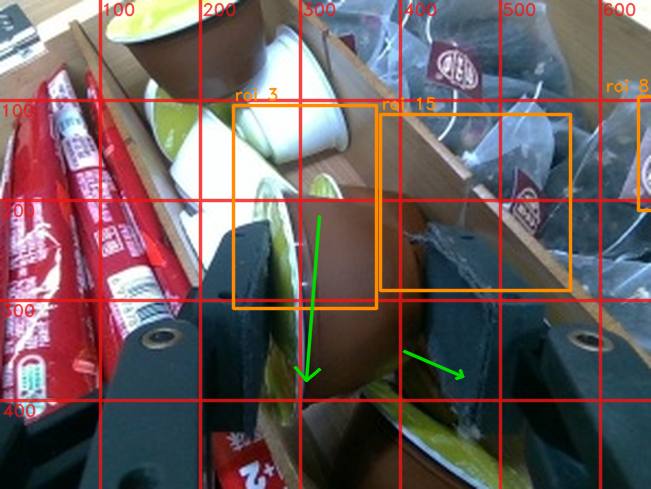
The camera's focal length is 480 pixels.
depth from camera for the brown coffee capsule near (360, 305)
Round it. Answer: 9cm
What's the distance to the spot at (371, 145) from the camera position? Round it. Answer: 16cm
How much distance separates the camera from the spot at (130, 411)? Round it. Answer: 6cm
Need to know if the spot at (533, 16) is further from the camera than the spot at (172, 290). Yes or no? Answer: yes
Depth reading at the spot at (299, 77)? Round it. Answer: 17cm
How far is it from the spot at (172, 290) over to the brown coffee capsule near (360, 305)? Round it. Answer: 6cm
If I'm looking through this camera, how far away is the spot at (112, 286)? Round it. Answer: 12cm
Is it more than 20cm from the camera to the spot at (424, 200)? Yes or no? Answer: no
